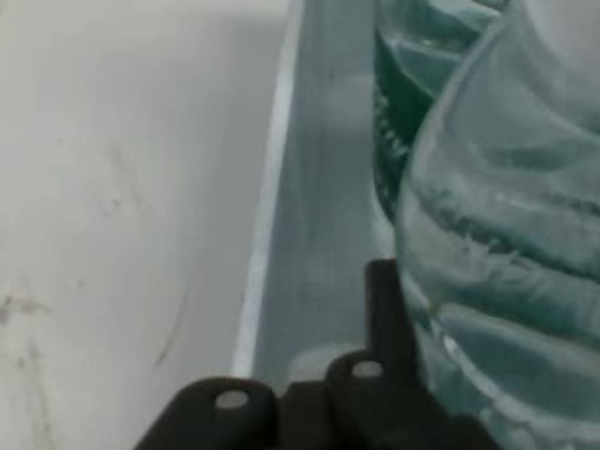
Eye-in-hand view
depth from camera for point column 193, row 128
13.5 inches
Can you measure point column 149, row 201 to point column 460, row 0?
5.8 inches
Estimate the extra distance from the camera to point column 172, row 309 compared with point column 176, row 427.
6.9 inches
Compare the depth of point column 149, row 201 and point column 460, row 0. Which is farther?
point column 149, row 201
